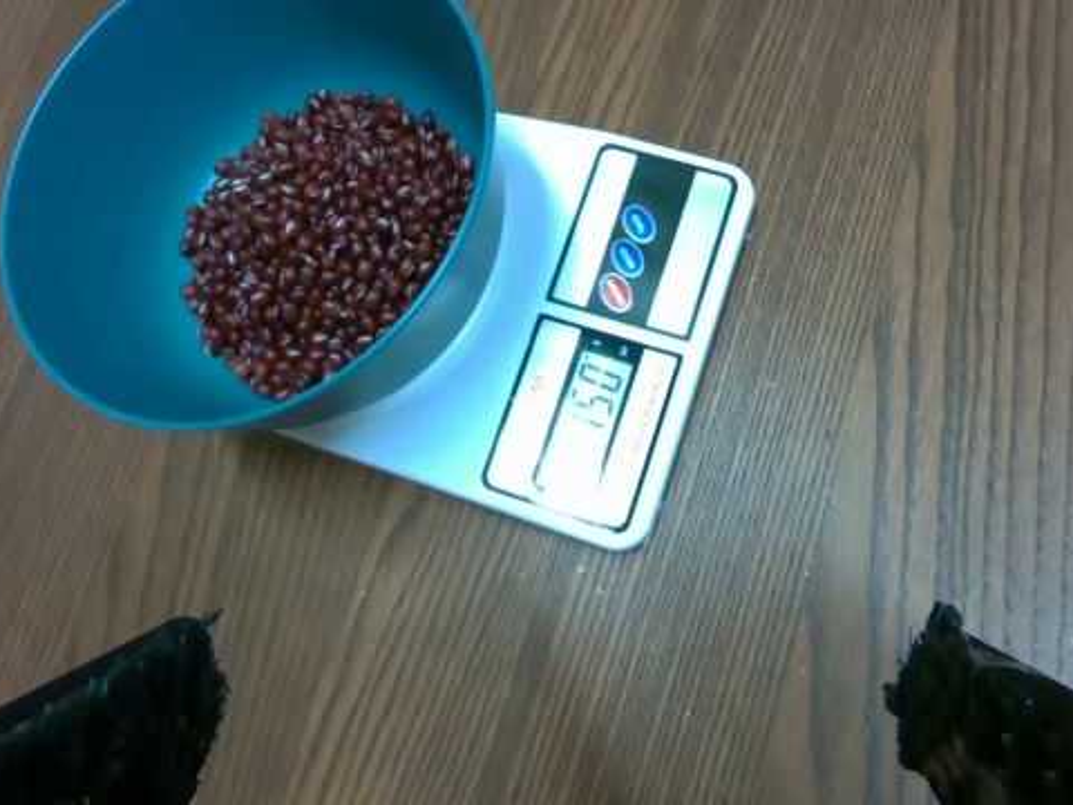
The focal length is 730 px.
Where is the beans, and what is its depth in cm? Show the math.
Location: (325, 224)
Endpoints: (204, 344), (432, 116)
Apparent size = sqrt((432 - 204)^2 + (344 - 116)^2) = 322 px
Real size ≈ 12.0 cm
Distance = focal length * real size / apparent size = 730 * 12.0 / 322 = 27.2 cm
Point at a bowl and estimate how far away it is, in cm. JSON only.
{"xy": [150, 112], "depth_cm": 26.5}
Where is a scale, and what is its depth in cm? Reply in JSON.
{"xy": [535, 195], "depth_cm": 28.4}
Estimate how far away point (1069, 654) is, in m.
0.229
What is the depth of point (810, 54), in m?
0.299
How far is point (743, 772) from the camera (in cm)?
24.1
